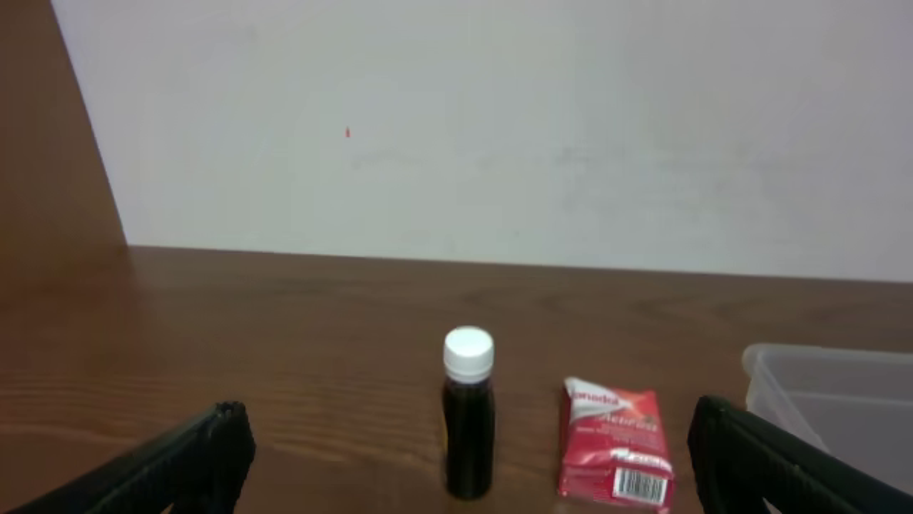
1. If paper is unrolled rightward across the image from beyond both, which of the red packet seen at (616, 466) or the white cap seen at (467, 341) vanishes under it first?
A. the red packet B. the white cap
B.
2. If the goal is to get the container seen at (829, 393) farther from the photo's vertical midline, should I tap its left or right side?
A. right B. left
B.
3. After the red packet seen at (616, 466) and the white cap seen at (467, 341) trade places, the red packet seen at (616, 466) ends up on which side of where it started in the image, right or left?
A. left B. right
A.
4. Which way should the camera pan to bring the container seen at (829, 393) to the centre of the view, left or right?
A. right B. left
A.
